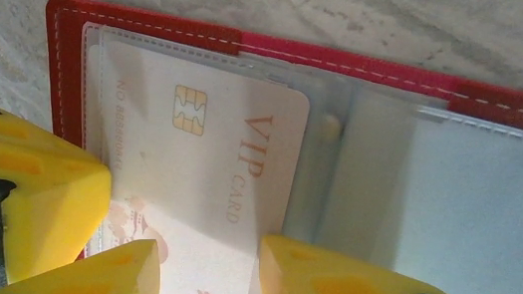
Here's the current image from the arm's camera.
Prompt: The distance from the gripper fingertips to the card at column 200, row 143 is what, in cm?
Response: 3 cm

